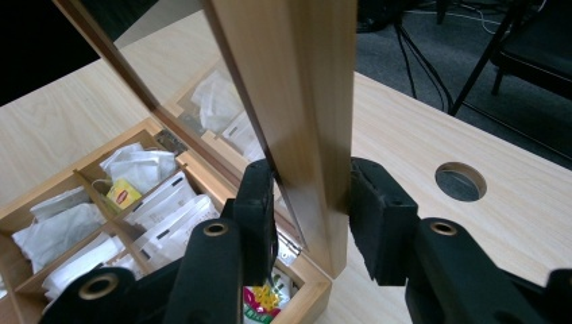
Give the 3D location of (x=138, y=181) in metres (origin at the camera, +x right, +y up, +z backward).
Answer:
(-0.128, -0.017, -0.253)

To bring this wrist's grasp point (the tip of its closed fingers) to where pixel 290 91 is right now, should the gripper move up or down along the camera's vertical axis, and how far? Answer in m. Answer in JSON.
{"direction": "up", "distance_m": 0.020}

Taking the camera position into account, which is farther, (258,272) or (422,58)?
(422,58)

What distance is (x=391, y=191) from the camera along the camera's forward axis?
78 mm

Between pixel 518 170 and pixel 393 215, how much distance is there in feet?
1.071

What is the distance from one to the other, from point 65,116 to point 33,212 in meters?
0.235

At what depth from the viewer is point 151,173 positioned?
25.4 cm

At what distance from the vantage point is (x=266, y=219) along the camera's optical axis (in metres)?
0.076

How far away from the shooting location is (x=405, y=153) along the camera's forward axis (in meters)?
0.334

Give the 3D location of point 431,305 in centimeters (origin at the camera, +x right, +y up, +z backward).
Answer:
(3.3, -3.3, -6.6)

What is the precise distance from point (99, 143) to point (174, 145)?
17.8 cm

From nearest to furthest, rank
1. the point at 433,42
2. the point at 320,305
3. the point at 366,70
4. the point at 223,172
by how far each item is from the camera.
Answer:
the point at 320,305, the point at 223,172, the point at 366,70, the point at 433,42

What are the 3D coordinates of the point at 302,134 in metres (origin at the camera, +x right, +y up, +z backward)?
(0.004, 0.006, -0.064)

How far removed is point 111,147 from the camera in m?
0.265

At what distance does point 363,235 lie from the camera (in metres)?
0.086

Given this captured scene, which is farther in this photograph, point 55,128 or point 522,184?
point 55,128

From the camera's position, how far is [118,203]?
25.0 cm

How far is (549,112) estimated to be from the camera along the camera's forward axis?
1.177 meters

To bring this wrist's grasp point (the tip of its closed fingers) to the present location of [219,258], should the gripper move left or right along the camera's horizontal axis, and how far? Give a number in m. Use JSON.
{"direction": "left", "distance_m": 0.022}

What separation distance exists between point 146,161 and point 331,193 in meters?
0.215

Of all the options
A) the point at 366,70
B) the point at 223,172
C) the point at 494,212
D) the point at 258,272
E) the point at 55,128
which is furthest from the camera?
the point at 366,70

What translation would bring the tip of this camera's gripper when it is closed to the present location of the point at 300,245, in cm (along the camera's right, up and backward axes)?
(0.1, -4.9, -8.3)

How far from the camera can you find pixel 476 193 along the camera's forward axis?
306 millimetres

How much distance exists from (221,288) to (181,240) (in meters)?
0.190

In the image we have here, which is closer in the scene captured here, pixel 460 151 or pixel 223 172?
pixel 223 172

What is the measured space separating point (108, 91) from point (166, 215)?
302mm

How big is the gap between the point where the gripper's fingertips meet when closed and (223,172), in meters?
0.132
